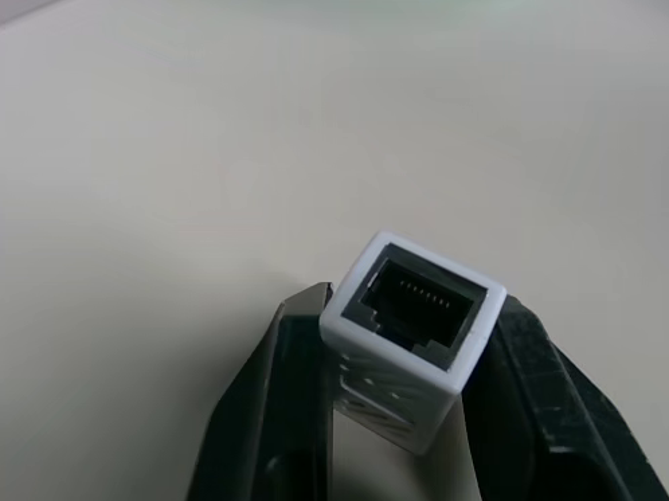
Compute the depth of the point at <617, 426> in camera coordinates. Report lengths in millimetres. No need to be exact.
Approx. 61 millimeters.

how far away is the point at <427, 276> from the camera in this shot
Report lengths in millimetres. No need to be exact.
Approx. 76 millimeters.

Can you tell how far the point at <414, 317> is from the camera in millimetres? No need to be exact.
Approx. 80 millimeters.

